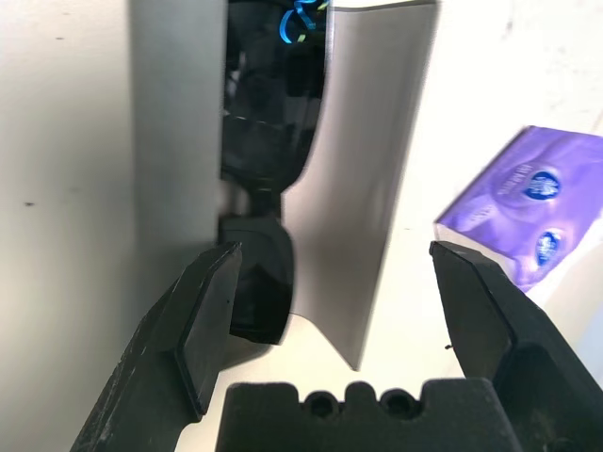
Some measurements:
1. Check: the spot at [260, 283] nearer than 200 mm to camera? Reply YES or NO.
YES
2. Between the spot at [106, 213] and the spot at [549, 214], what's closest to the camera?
the spot at [106, 213]
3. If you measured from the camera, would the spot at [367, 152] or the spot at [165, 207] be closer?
the spot at [165, 207]
